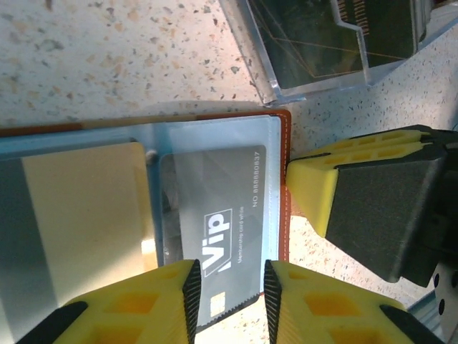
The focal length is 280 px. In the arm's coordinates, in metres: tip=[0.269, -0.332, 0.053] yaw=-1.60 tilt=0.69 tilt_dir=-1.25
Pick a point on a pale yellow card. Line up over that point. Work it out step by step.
Pale yellow card: pixel (86, 215)
Going straight down, the gripper lands at: (187, 238)
Offset right in the picture: about -0.037 m
Offset up in the picture: about 0.021 m
Picture right, in the arm's axes = (cos(yaw), sin(yaw)) = (cos(-1.60), sin(-1.60)) = (-0.029, -1.000)
Picture up, in the arm's axes = (-sin(yaw), cos(yaw)) = (1.000, -0.029)
Move = offset right * picture right + offset up * picture up = -0.037 * (-0.029, -1.000) + 0.021 * (1.000, -0.029) = (0.022, 0.036) m
Goal = tip + move = (0.269, -0.332) + (0.022, 0.036) = (0.291, -0.296) m
Distance to move = sqrt(0.022^2 + 0.036^2) = 0.042 m
Lined up before moving (within 0.02 m)? 0.042 >= 0.02, so no
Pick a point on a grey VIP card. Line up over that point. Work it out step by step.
Grey VIP card: pixel (215, 193)
Going straight down, the gripper lands at: (187, 238)
Offset right in the picture: about 0.016 m
Offset up in the picture: about 0.016 m
Picture right, in the arm's axes = (cos(yaw), sin(yaw)) = (cos(-1.60), sin(-1.60)) = (-0.029, -1.000)
Picture up, in the arm's axes = (-sin(yaw), cos(yaw)) = (1.000, -0.029)
Move = offset right * picture right + offset up * picture up = 0.016 * (-0.029, -1.000) + 0.016 * (1.000, -0.029) = (0.016, -0.016) m
Goal = tip + move = (0.269, -0.332) + (0.016, -0.016) = (0.285, -0.348) m
Distance to move = sqrt(0.016^2 + (-0.016)^2) = 0.023 m
Lined up before moving (within 0.02 m)? 0.023 >= 0.02, so no
